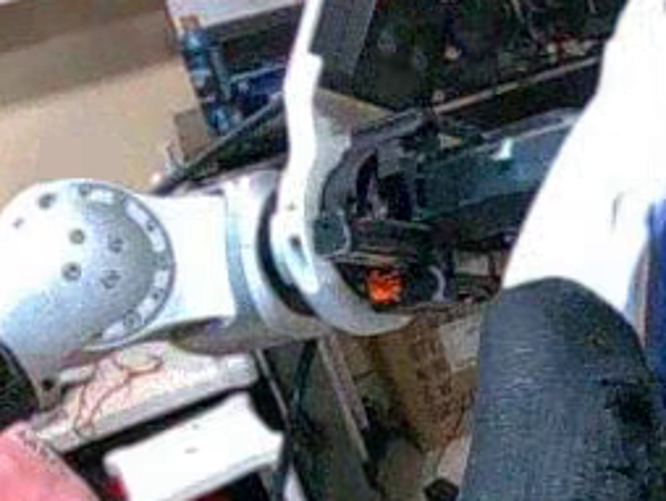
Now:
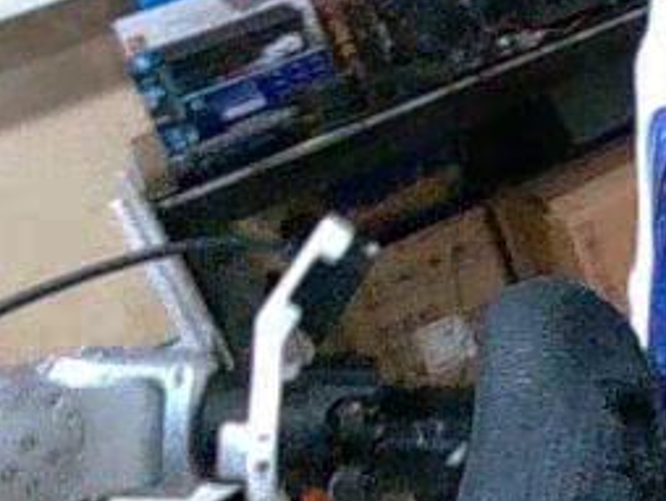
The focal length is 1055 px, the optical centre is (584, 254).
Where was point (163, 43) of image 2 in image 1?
[215, 23]
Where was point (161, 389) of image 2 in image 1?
moved
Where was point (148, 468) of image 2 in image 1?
moved
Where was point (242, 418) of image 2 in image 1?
moved
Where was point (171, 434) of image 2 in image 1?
moved
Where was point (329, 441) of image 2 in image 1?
moved
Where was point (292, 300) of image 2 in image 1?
moved
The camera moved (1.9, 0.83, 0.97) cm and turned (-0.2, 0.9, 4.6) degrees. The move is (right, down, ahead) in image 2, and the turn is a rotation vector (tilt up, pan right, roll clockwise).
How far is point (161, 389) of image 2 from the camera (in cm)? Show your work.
Match in image 1: it moved, so can't triangulate
Estimated depth ≈ 44.0 cm
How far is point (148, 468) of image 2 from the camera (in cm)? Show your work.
Match in image 1: it moved, so can't triangulate
Estimated depth ≈ 43.9 cm
